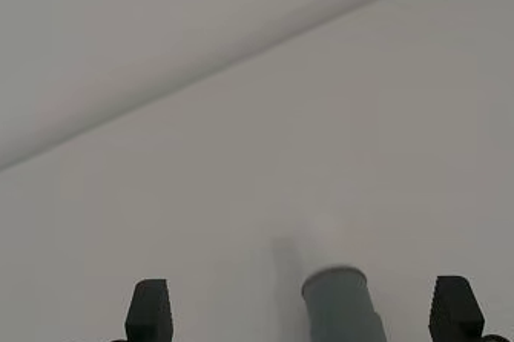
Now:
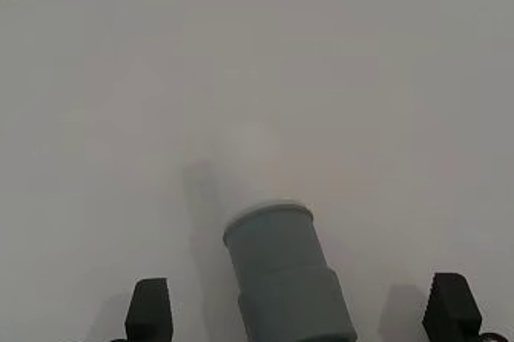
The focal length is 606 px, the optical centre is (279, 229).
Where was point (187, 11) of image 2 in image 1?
[280, 148]
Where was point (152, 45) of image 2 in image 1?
[255, 169]
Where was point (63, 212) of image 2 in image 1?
[191, 276]
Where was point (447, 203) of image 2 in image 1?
hidden
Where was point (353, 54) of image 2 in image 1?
[394, 184]
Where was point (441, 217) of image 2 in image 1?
hidden
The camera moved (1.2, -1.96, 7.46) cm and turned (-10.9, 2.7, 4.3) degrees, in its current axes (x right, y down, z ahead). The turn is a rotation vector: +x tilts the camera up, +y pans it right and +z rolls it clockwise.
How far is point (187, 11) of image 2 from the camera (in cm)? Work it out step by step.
Match in image 1: (280, 148)
Lens distortion: small
With the camera's turn undone = (280, 148) rotated by (10.9, -2.7, -4.3) degrees = (240, 27)
Parallax in x = 240 - 187 = 53 px
Pixels from centre = 240 - 279 = -39 px
Depth = (focal length · move right - pixels from centre · move ahead) / parallax = (606 · 1.2 - (-39) · 7.46) / 53 = (727.2 - (-290.94)) / 53 = 1018.14 / 53 = 19.2 cm
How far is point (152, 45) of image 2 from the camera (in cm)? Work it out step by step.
Match in image 1: (255, 169)
Lens distortion: small
With the camera's turn undone = (255, 169) rotated by (10.9, -2.7, -4.3) degrees = (216, 52)
Parallax in x = 216 - 152 = 64 px
Pixels from centre = 216 - 279 = -63 px
Depth = (focal length · move right - pixels from centre · move ahead) / parallax = (606 · 1.2 - (-63) · 7.46) / 64 = (727.2 - (-469.98)) / 64 = 1197.18 / 64 = 18.7 cm
